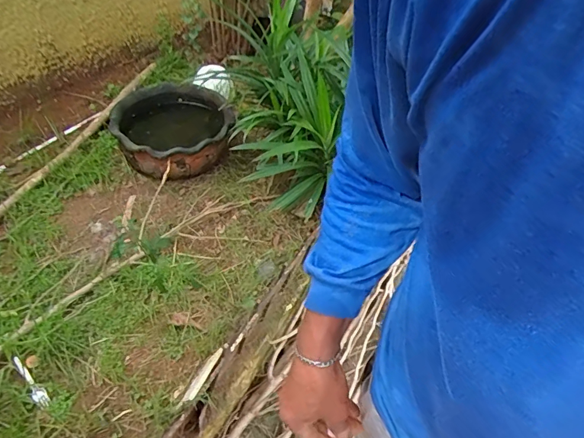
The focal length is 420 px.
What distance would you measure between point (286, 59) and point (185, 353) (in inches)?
36.66

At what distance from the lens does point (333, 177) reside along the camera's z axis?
0.450 metres

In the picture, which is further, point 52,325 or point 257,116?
point 257,116

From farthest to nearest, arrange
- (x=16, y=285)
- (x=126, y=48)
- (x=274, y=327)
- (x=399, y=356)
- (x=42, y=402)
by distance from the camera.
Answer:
(x=126, y=48), (x=274, y=327), (x=16, y=285), (x=42, y=402), (x=399, y=356)

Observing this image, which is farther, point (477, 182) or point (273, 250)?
point (273, 250)

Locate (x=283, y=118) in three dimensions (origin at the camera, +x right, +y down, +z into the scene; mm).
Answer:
(-29, -299, 1268)

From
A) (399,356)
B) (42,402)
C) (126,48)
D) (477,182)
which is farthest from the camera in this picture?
(126,48)

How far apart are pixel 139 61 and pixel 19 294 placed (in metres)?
1.641

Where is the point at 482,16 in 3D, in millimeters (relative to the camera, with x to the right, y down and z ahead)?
(82, -88, 193)

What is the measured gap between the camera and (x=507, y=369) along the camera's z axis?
247mm

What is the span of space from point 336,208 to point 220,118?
4.427ft

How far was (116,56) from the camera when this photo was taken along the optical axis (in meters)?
2.258

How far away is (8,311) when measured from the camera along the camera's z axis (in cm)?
100.2

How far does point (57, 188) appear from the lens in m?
1.406

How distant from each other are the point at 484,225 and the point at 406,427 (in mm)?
261

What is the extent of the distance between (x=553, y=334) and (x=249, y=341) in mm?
1092

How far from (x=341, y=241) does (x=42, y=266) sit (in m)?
1.041

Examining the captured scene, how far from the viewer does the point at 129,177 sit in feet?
4.839

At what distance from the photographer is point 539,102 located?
186 mm

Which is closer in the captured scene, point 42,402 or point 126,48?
point 42,402

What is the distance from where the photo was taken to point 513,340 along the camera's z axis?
0.773 feet

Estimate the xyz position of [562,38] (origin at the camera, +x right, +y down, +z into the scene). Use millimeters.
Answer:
(102, -68, 171)

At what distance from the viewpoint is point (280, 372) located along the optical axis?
1.292 meters
